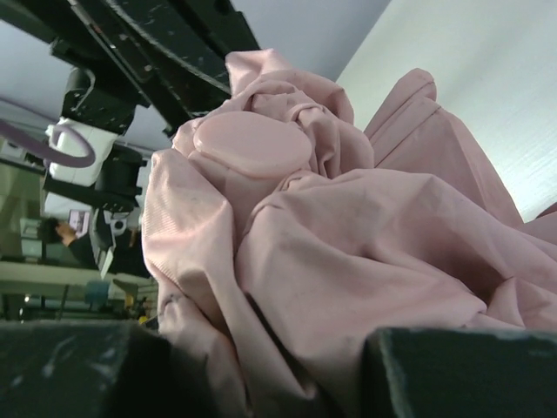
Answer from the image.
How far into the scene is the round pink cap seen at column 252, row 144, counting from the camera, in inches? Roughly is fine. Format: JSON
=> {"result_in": 3}
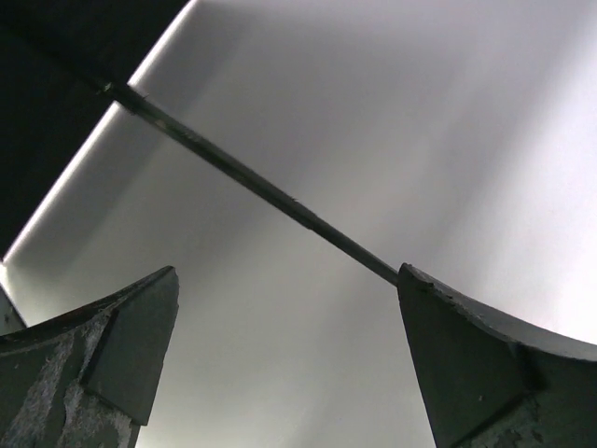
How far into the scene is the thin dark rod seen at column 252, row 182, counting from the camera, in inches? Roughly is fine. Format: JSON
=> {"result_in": 15}
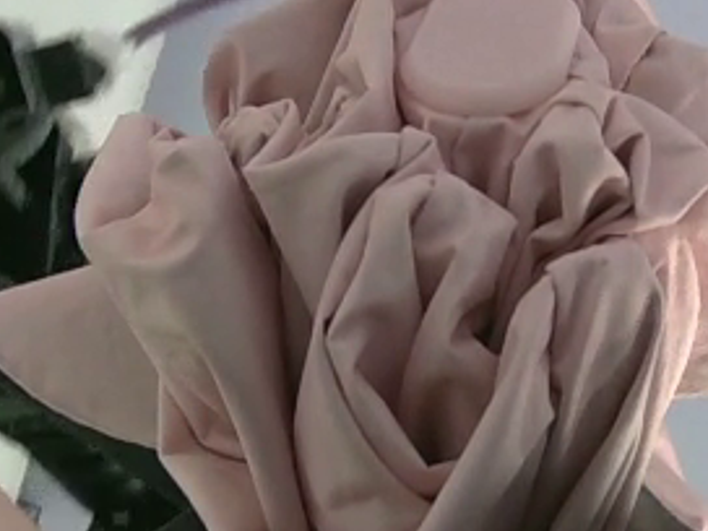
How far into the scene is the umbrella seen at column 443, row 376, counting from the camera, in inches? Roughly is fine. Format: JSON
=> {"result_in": 3}
